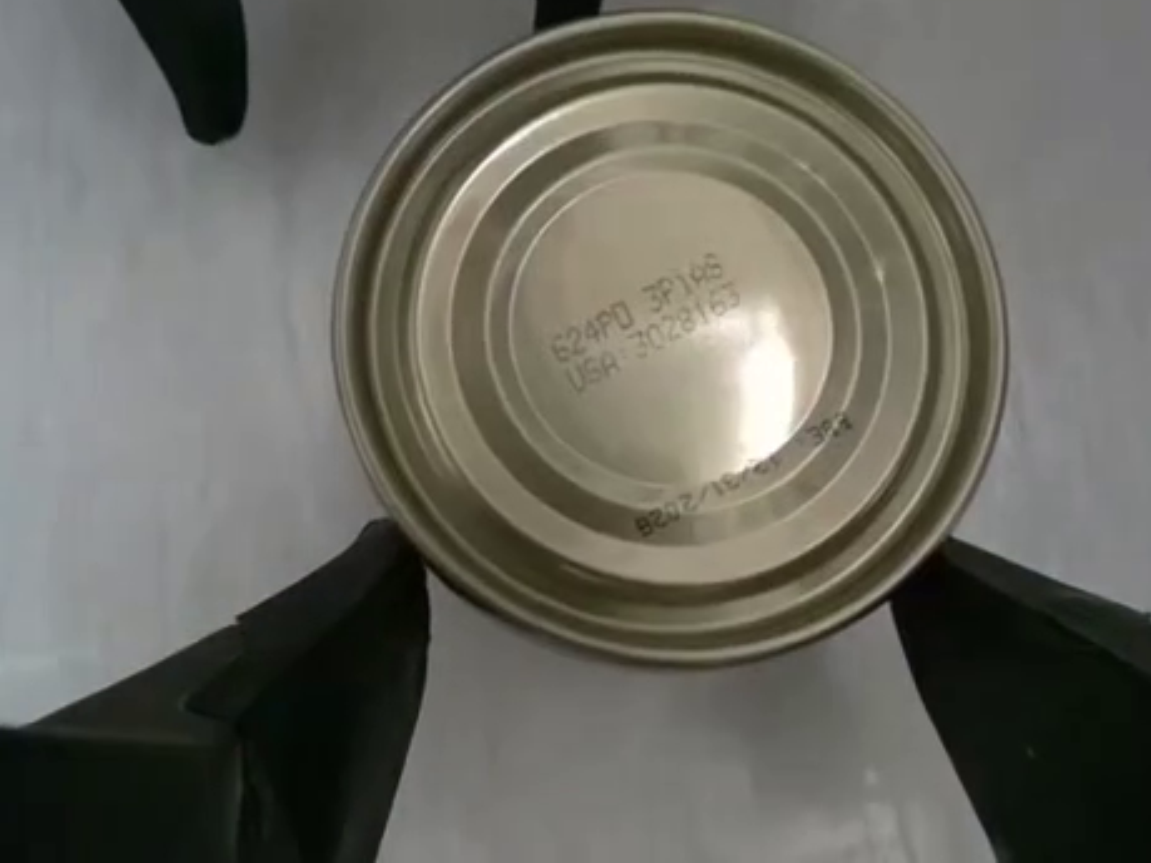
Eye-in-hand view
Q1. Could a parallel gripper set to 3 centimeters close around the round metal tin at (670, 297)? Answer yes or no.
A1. no

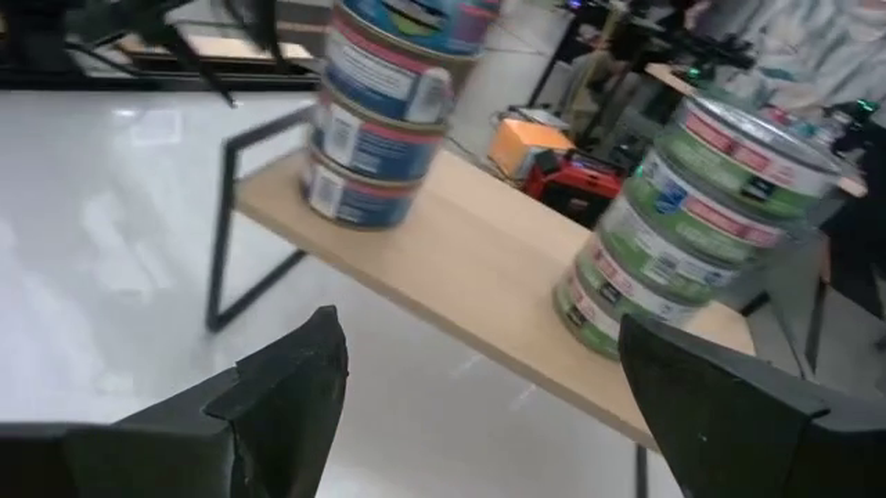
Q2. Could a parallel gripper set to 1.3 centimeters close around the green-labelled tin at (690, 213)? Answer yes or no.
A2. no

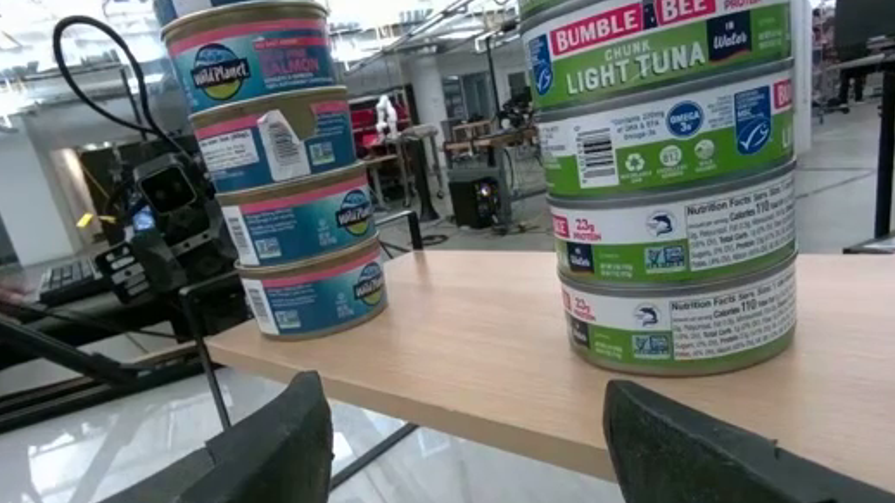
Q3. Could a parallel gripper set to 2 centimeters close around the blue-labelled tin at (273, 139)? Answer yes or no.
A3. no

